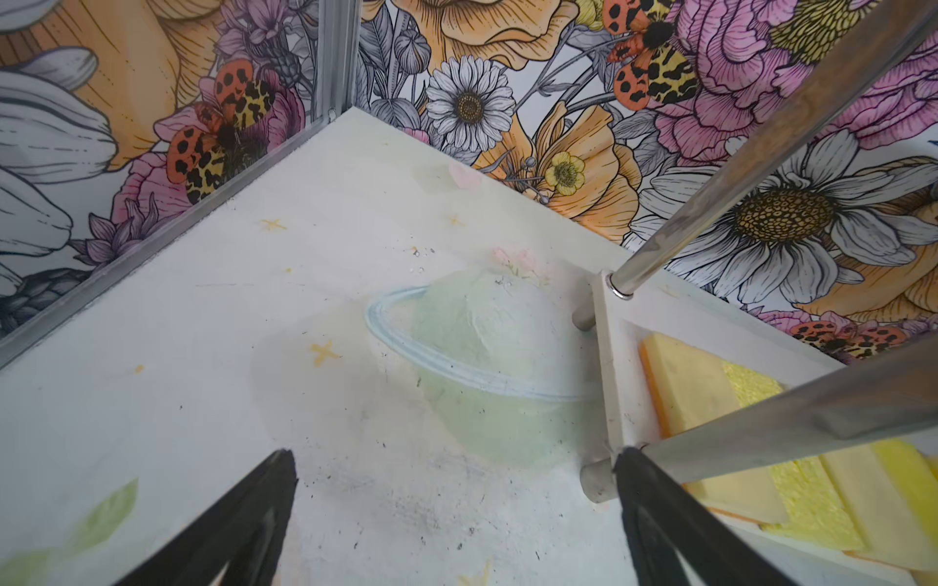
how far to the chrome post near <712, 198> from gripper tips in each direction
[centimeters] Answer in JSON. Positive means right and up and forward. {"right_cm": 19.3, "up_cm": 2.9, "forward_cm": 18.8}
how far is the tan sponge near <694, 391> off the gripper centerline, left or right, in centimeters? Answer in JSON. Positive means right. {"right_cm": 17.9}
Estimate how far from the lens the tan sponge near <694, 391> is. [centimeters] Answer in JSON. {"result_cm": 25.0}
